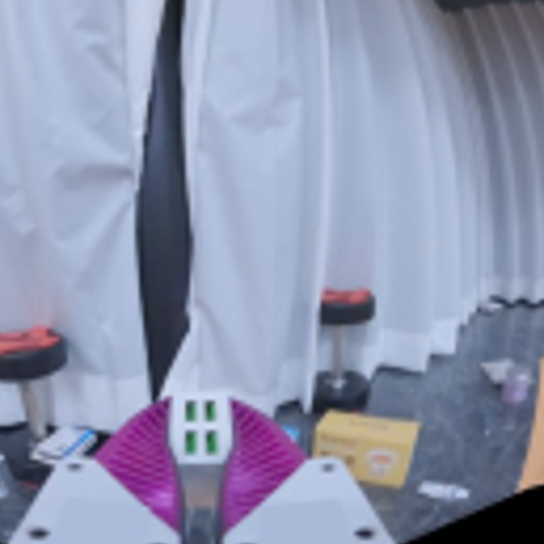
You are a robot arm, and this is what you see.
**Which has the larger depth value, the surface at <314, 65> or the surface at <52, 204>?**
The surface at <314, 65>.

**Depth of the surface at <183, 18> from the viewer?**
Approximately 533 mm.

**Looking at this photo, is the surface at <120, 398> farther from the camera than the surface at <128, 48>?**
Yes.

**How far is the surface at <128, 48> from the surface at <52, 204>?**
Approximately 290 mm.

**Is the separation between the surface at <196, 297> and the camera under 1000 mm?**
Yes.

